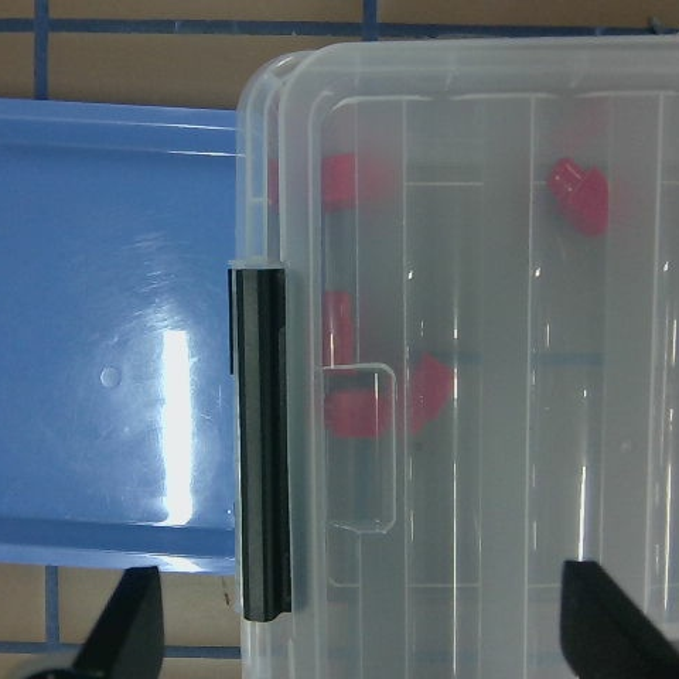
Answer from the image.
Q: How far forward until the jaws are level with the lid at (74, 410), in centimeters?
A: About 32.5 centimeters, forward only.
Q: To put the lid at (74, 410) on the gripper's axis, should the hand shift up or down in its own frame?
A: You'd move down.
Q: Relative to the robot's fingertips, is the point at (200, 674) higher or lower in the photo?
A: The point at (200, 674) is lower in the photo.
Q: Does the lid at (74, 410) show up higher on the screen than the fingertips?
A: Yes.
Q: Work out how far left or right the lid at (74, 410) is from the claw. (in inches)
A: It comes to 7.4 inches left.
